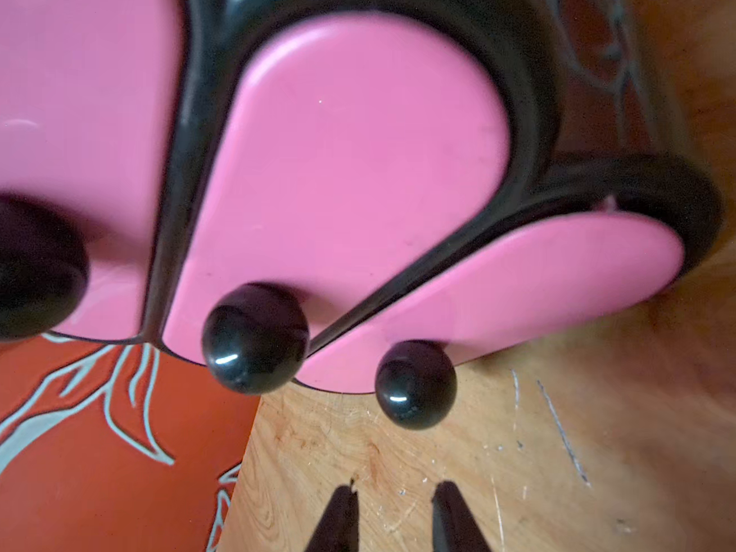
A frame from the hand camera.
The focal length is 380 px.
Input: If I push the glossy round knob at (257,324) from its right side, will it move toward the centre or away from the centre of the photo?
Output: Away from the centre
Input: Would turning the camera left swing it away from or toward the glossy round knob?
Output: Toward
